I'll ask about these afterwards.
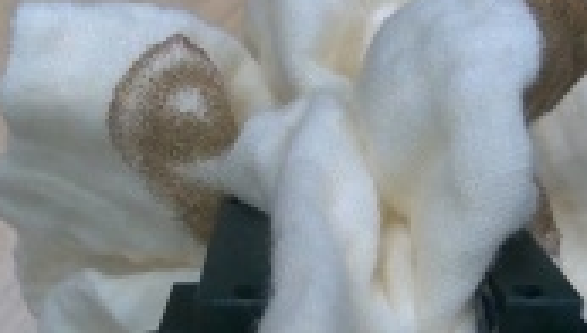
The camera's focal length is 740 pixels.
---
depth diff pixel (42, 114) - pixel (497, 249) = 1 inch
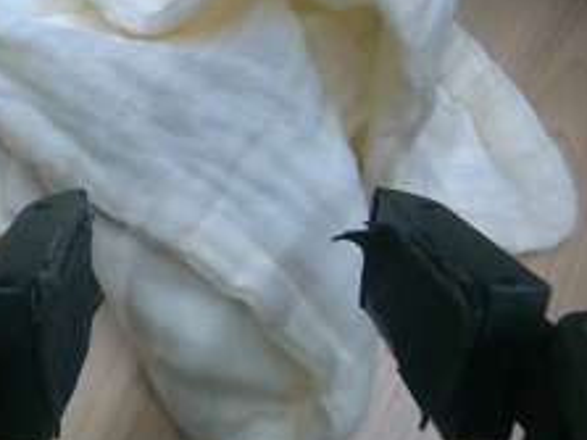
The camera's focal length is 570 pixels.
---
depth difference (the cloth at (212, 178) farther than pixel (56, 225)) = 1 inch
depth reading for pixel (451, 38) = 8 inches
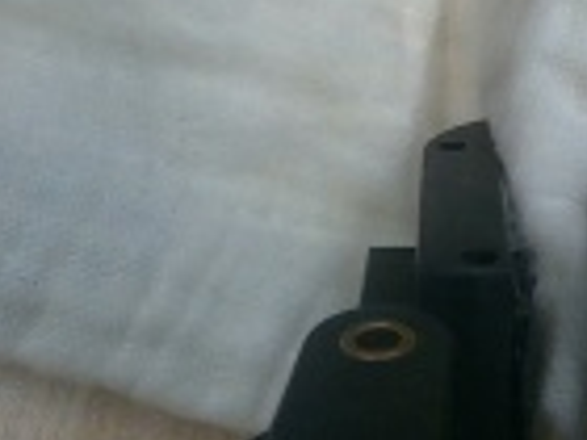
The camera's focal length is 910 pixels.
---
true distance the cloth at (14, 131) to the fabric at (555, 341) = 2 inches
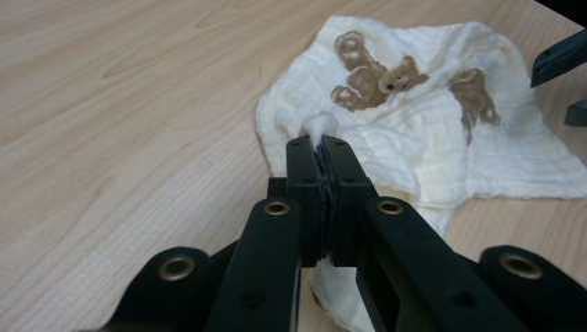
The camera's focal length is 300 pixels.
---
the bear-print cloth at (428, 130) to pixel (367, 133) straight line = 2 inches
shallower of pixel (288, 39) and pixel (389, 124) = pixel (389, 124)
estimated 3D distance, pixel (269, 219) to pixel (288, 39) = 8 inches
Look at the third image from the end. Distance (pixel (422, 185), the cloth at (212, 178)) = 3 inches
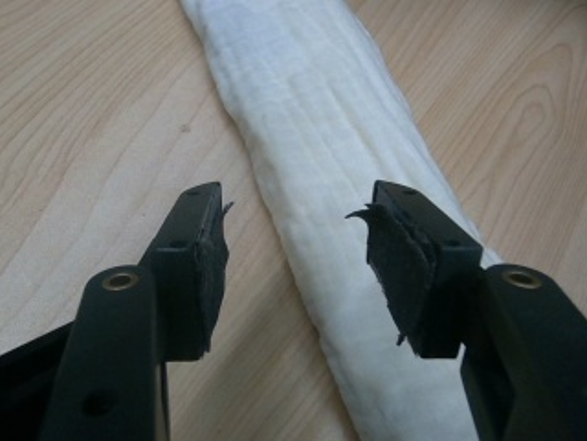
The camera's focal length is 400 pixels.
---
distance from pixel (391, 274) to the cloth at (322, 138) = 3 inches
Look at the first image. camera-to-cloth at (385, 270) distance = 4 inches
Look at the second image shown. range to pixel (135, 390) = 5 inches
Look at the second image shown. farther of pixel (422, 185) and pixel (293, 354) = pixel (422, 185)
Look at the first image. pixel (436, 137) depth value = 4 inches
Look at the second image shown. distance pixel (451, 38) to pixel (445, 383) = 6 inches
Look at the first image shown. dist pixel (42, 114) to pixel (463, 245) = 3 inches
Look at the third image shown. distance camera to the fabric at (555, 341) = 3 inches
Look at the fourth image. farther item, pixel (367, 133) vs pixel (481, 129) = pixel (481, 129)
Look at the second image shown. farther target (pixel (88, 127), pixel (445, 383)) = pixel (88, 127)
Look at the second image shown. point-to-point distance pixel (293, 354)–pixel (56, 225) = 2 inches
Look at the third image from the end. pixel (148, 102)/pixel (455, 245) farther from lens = pixel (148, 102)
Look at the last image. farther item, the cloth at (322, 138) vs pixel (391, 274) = the cloth at (322, 138)
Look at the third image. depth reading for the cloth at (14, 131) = 4 inches
